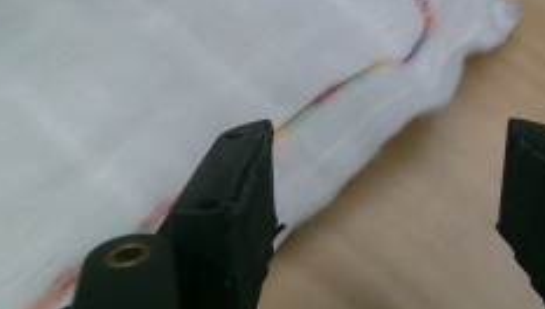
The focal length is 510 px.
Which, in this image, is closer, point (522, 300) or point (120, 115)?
point (522, 300)

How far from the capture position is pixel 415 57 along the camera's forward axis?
0.17 meters

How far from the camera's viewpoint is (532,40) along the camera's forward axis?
178mm

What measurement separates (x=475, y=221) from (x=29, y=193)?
13.0cm

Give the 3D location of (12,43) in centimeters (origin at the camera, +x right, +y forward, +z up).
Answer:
(-8.1, 17.2, 3.6)

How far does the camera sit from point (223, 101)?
16.3cm

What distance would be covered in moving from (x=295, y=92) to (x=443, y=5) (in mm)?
63

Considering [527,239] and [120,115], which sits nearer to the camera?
[527,239]

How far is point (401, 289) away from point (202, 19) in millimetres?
107

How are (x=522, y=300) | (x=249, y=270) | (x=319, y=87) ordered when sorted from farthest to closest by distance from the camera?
(x=319, y=87) > (x=522, y=300) > (x=249, y=270)

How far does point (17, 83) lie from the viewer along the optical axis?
166mm

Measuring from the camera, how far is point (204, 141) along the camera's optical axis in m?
0.16

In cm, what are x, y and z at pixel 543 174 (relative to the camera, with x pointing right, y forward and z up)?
(4.5, 7.9, -0.3)

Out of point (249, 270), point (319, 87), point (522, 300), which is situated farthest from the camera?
point (319, 87)

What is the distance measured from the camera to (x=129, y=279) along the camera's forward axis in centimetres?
6.5

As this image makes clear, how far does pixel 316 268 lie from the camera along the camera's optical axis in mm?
148

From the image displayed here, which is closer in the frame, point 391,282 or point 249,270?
point 249,270

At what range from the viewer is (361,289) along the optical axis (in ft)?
0.48

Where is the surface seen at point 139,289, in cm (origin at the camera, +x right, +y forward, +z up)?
(-1.5, 6.3, -1.6)

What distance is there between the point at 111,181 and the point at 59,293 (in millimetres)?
32

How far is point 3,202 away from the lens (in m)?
0.15

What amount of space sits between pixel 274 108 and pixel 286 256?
4.5 cm

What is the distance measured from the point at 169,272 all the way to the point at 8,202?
0.11 metres
